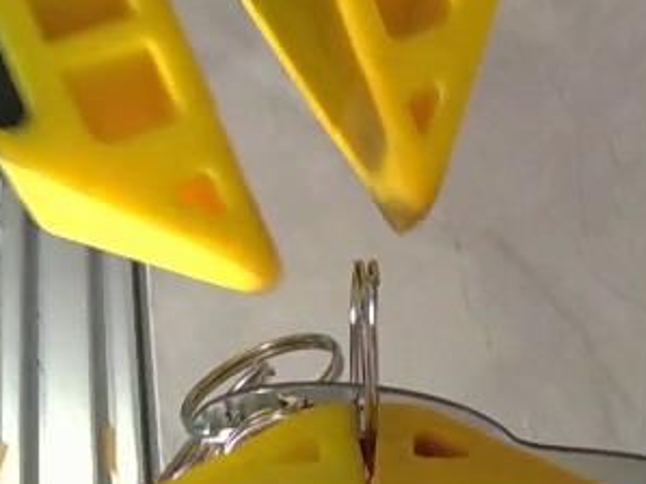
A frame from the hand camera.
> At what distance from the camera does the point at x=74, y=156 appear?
About 0.096 metres.
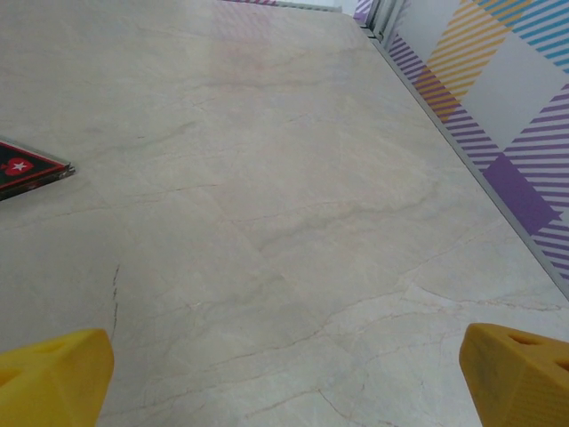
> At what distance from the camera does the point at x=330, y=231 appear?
About 0.241 metres.
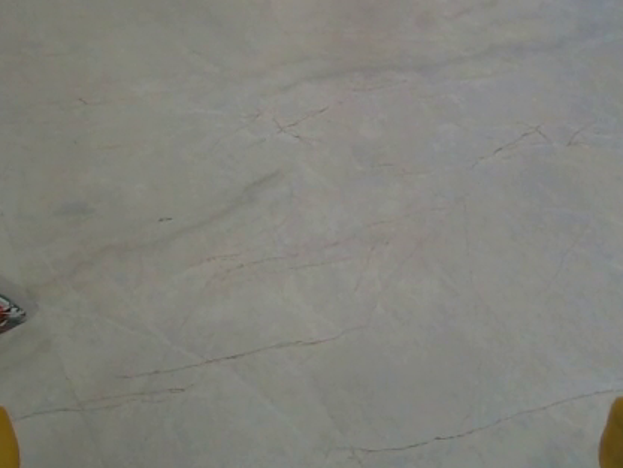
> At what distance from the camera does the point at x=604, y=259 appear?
About 0.192 metres.
